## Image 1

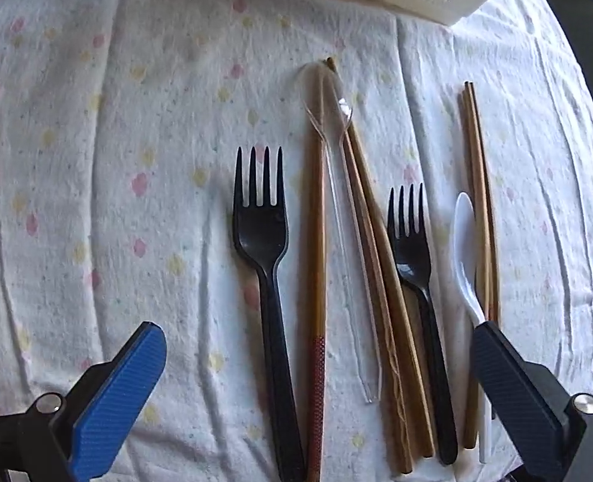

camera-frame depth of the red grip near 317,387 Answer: 16.7cm
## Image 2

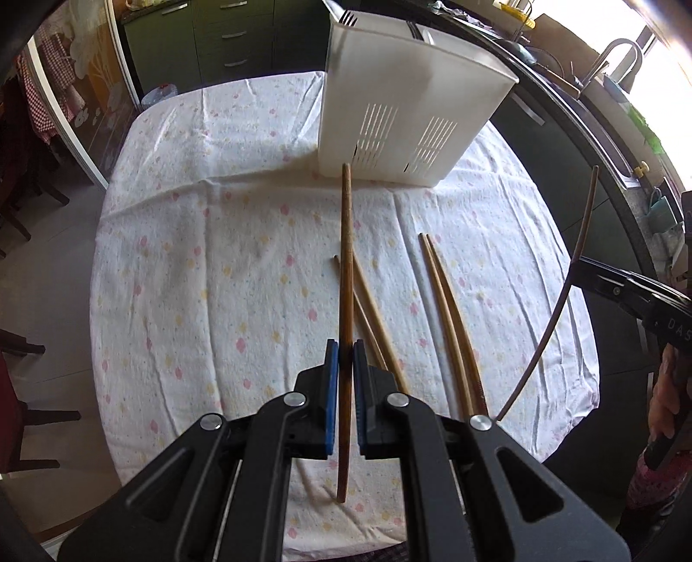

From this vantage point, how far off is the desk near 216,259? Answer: 20.9cm
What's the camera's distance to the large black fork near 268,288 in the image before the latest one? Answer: 16.8cm
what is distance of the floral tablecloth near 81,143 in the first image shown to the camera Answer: 15.5cm
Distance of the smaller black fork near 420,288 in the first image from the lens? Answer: 18.9cm
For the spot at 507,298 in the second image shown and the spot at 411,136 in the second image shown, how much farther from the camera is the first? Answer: 4.5cm
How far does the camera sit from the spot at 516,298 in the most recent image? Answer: 24.5cm
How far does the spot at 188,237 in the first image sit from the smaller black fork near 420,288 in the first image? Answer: 12.1cm
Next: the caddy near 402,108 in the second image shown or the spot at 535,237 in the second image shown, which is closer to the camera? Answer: the caddy near 402,108 in the second image shown
